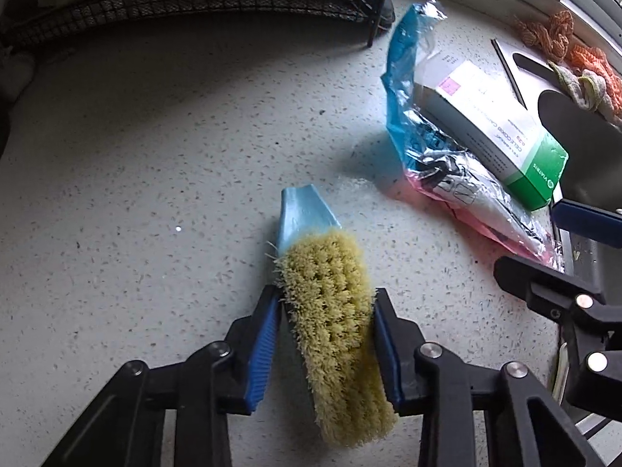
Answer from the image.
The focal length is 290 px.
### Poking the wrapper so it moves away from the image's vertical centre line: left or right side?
left

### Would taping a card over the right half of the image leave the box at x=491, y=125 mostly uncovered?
no

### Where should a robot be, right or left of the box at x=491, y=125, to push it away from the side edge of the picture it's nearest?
right

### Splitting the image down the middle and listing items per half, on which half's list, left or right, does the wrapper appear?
right

